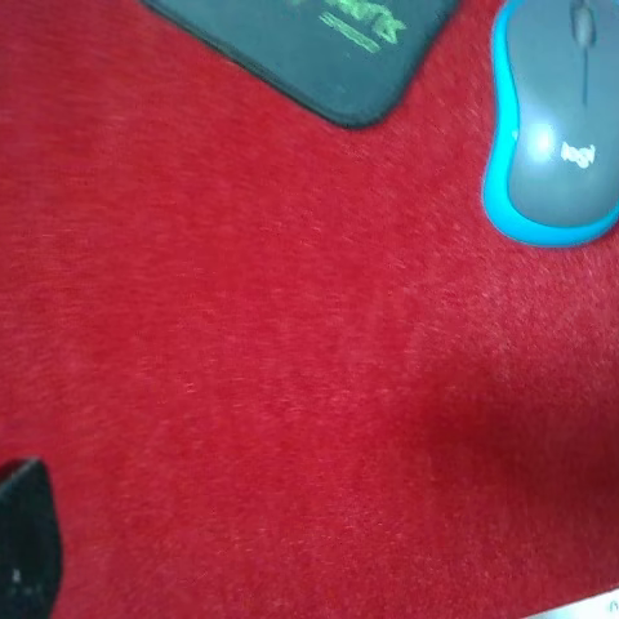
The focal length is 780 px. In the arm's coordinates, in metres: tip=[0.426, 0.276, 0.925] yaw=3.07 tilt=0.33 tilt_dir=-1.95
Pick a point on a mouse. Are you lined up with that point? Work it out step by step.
Mouse: at (571, 58)
Spot straight below the gripper: (308, 346)
Gap right in the picture ≈ 0.090 m
Gap up in the picture ≈ 0.103 m
Picture right, in the arm's axes = (cos(yaw), sin(yaw)) = (cos(3.07), sin(3.07)) = (-0.997, 0.072)
Picture up, in the arm's axes = (-sin(yaw), cos(yaw)) = (-0.072, -0.997)
Move = gap right × picture right + gap up × picture up = 0.090 × (-0.997, 0.072) + 0.103 × (-0.072, -0.997) = (-0.097, -0.096) m
New position = tip + move = (0.426, 0.276) + (-0.097, -0.096) = (0.329, 0.180) m
Distance to move = √((-0.097)² + (-0.096)²) = 0.136 m
Lined up (within 0.02 m)? 0.136 ≥ 0.02, so no
